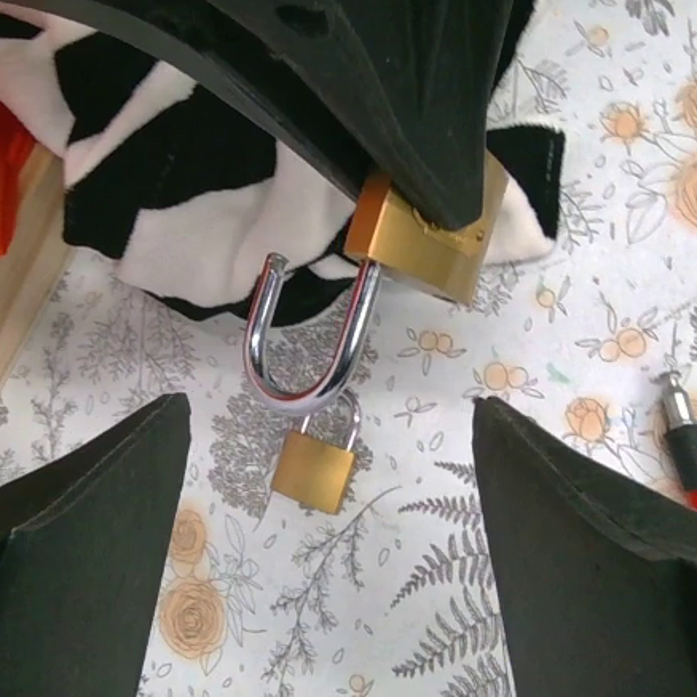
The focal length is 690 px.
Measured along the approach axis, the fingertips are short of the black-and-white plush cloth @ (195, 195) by 14.9 cm.
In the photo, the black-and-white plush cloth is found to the left of the gripper.
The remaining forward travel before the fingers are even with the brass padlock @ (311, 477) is 7.2 cm.
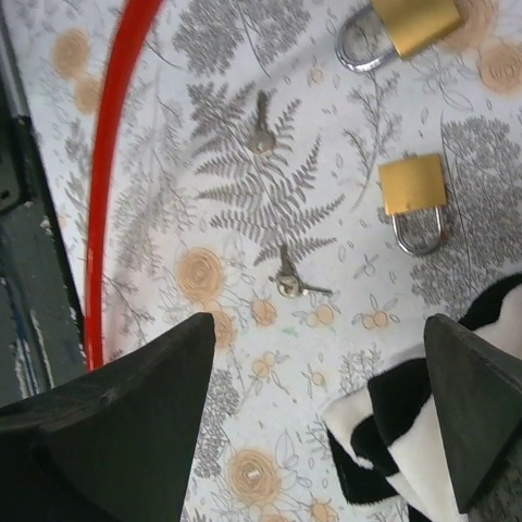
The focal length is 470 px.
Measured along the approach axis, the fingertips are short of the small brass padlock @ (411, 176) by 13.6 cm.
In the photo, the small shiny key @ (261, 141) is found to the left of the gripper.
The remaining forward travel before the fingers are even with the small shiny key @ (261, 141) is 19.0 cm.
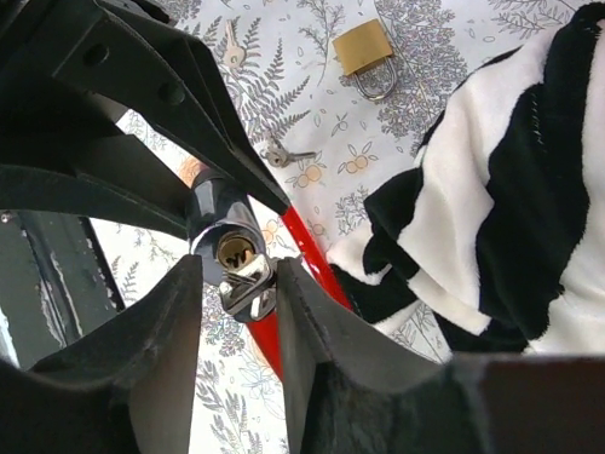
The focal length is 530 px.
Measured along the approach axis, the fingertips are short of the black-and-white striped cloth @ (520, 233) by 7.8 cm.
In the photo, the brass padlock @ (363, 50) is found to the right of the gripper.
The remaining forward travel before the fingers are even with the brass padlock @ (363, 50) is 24.9 cm.
